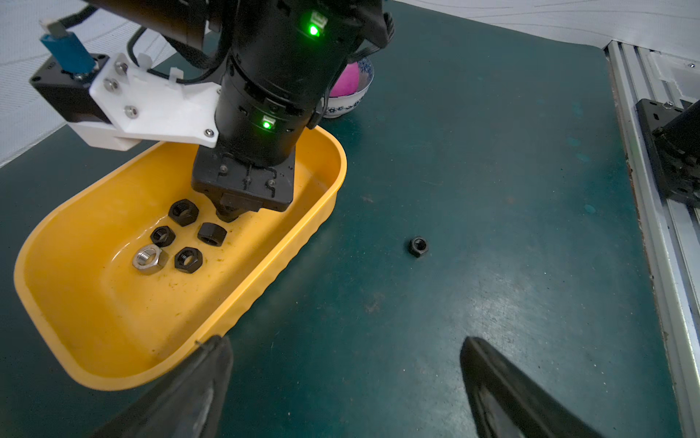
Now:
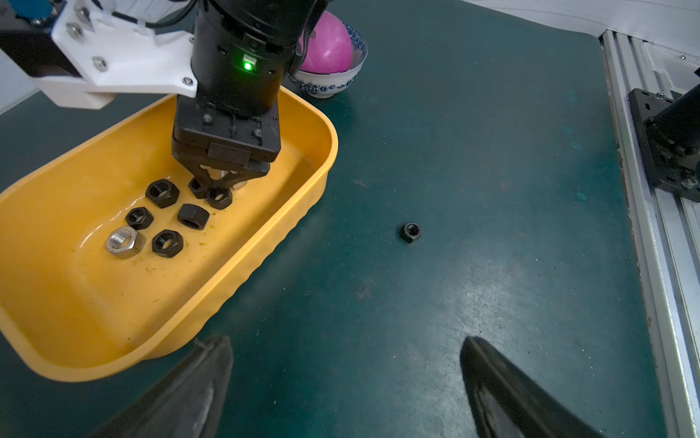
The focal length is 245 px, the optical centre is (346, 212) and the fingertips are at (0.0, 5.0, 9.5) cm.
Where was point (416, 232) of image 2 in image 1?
[423, 246]
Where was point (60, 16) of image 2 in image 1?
[100, 72]
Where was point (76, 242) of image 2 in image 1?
[106, 260]
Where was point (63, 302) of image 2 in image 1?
[95, 316]
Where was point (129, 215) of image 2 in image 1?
[154, 233]
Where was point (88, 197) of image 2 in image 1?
[118, 217]
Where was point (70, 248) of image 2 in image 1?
[101, 265]
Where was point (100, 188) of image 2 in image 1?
[128, 209]
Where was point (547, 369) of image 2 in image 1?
[558, 385]
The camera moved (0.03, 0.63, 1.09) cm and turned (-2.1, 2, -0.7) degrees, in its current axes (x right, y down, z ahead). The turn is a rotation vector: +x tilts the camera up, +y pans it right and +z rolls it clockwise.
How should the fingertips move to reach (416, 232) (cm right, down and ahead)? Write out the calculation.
Same point in image 1: (423, 246)
Lens distortion: small
With the camera's turn undone = (423, 246) rotated by (2.1, -2, 0.7) degrees = (413, 237)
Shift in y = 237 - 232 = 5 px, too small to triangulate
Depth by eye ≈ 24.8 cm
Right of the camera = (x - centre x) * depth / focal length = (416 - 346) * 24.8 / 245 = 7.1 cm
Down from the camera = (y - centre y) * depth / focal length = (232 - 212) * 24.8 / 245 = 2.0 cm
From the fingertips = (right, down, depth) - fingertips = (7.1, 2.0, 24.8) - (0.0, 5.0, 9.5) = (7.1, -3.0, 15.3) cm
Between the fingers? no
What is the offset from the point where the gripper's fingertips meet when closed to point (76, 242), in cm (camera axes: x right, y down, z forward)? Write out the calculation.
Same point in image 1: (106, 260)
Lens distortion: small
With the camera's turn undone = (106, 260) rotated by (2.1, -2, 0.7) degrees = (90, 249)
Shift in x = 90 - 76 = 14 px
Pixels from centre = 90 - 346 = -256 px
Depth = (focal length * move right - pixels from centre * move ahead) / shift = (245 * 0.03 - (-256) * 1.09) / 14 = (7.35 - (-279.04)) / 14 = 286.39 / 14 = 20.5 cm
Right of the camera = (x - centre x) * depth / focal length = (76 - 346) * 20.5 / 245 = -22.6 cm
Down from the camera = (y - centre y) * depth / focal length = (242 - 212) * 20.5 / 245 = 2.5 cm
From the fingertips = (right, down, depth) - fingertips = (-22.6, 2.5, 20.5) - (0.0, 5.0, 9.5) = (-22.6, -2.5, 11.0) cm
Between the fingers? no
